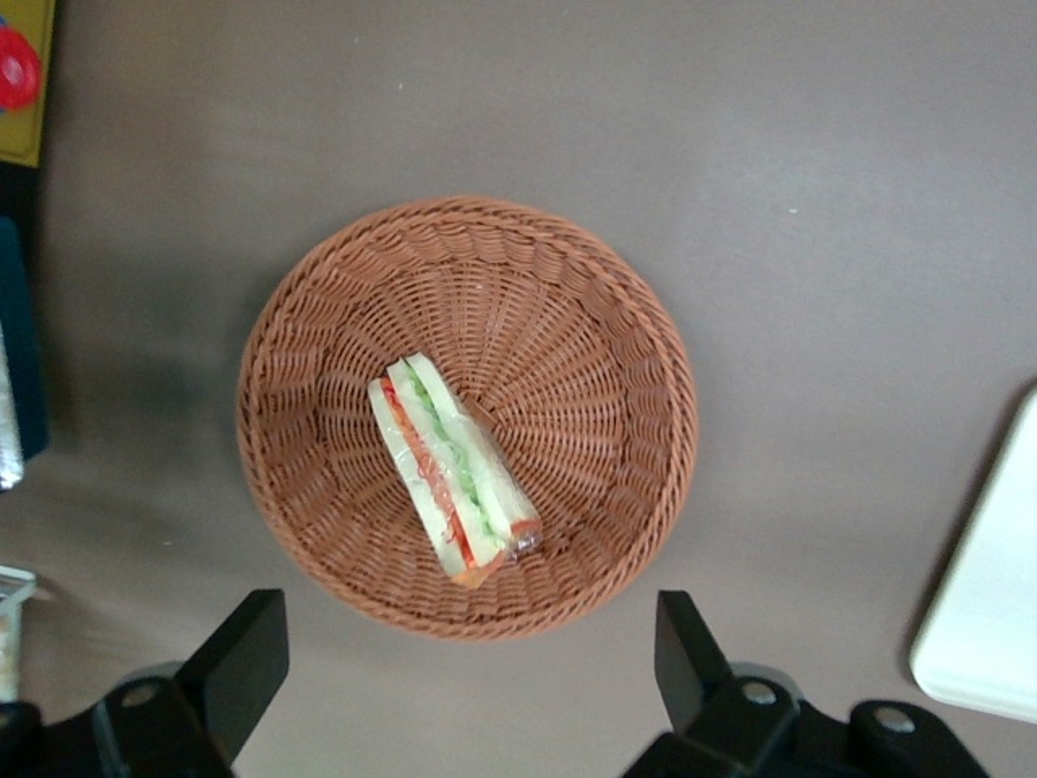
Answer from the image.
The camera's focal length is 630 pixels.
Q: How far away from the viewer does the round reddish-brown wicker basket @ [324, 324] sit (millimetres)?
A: ~417 millimetres
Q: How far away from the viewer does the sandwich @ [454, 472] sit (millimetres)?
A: ~366 millimetres
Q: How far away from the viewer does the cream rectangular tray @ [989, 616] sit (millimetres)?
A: ~474 millimetres
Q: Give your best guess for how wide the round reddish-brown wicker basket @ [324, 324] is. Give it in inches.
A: ~11.5 inches
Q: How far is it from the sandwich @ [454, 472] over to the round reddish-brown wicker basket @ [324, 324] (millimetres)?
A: ~139 millimetres
